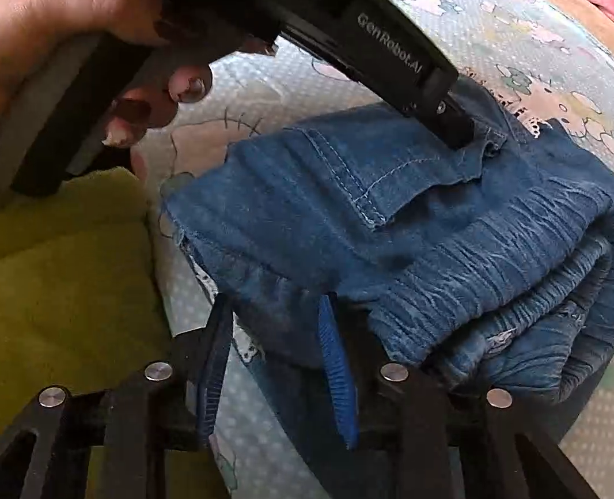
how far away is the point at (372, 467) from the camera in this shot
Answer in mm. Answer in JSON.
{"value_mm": 108}

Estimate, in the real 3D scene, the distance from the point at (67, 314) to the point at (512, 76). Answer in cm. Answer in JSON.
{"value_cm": 37.0}

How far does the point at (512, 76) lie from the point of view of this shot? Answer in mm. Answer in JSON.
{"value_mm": 256}

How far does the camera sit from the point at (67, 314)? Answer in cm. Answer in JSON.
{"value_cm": 13.1}

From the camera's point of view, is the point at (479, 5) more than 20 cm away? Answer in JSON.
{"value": true}

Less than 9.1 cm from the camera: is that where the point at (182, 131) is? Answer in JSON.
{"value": false}

